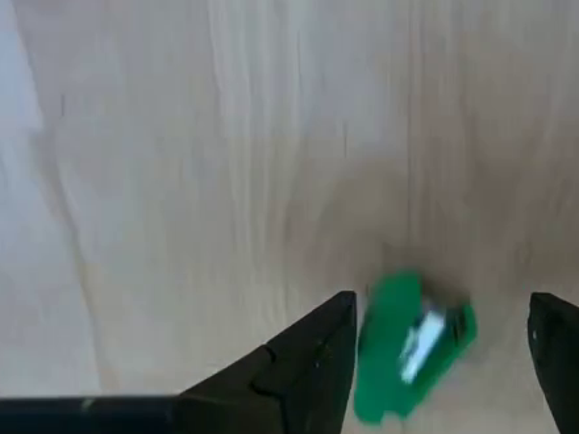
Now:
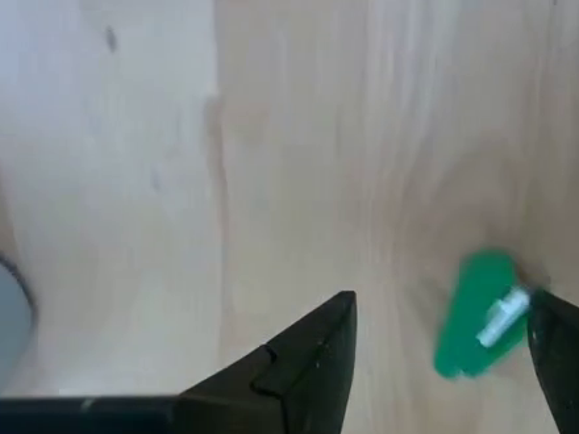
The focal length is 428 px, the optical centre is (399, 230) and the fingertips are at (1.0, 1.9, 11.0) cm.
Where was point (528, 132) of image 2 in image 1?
[413, 139]
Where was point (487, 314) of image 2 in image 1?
[405, 345]
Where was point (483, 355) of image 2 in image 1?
[408, 393]
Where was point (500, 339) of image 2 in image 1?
[421, 373]
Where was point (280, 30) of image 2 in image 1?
[107, 42]
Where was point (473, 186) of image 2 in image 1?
[360, 203]
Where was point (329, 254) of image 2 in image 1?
[207, 291]
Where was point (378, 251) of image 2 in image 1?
[264, 281]
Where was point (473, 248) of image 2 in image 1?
[372, 269]
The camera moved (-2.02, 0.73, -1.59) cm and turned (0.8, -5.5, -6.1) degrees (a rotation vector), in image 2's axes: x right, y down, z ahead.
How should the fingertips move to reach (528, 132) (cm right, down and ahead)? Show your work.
Match in image 1: (413, 139)
Lens distortion: small
Corrected for the turn = (413, 139) rotated by (-0.8, 5.5, 6.1) degrees = (464, 149)
Parallax in x = 464 - 528 = -64 px
Pixels from centre = 464 - 399 = 65 px
Depth = (focal length × move right - pixels from centre × move ahead) / parallax = (428 × (-2.02) - 65 × (-1.59)) / (-64) = (-864.56 - (-103.35)) / (-64) = -761.21 / (-64) = 11.9 cm
Right of the camera = (x - centre x) × depth / focal length = (528 - 399) × 11.9 / 428 = 3.6 cm
Down from the camera = (y - centre y) × depth / focal length = (132 - 230) × 11.9 / 428 = -2.7 cm
Offset = (right, down, depth) - fingertips = (3.6, -2.7, 11.9) - (1.0, 1.9, 11.0) = (2.6, -4.6, 0.9) cm
Is that point where the fingertips would close? no
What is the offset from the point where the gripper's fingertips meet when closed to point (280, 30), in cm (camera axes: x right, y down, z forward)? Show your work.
Match in image 1: (107, 42)
Lens distortion: small
Corrected for the turn = (107, 42) rotated by (-0.8, 5.5, 6.1) degrees = (185, 33)
Parallax in x = 185 - 280 = -95 px
Pixels from centre = 185 - 399 = -214 px
Depth = (focal length × move right - pixels from centre × move ahead) / parallax = (428 × (-2.02) - (-214) × (-1.59)) / (-95) = (-864.56 - 340.26) / (-95) = -1204.82 / (-95) = 12.7 cm
Right of the camera = (x - centre x) × depth / focal length = (280 - 399) × 12.7 / 428 = -3.5 cm
Down from the camera = (y - centre y) × depth / focal length = (30 - 230) × 12.7 / 428 = -5.9 cm
Offset = (right, down, depth) - fingertips = (-3.5, -5.9, 12.7) - (1.0, 1.9, 11.0) = (-4.5, -7.8, 1.7) cm
Is that point where the fingertips would close? no
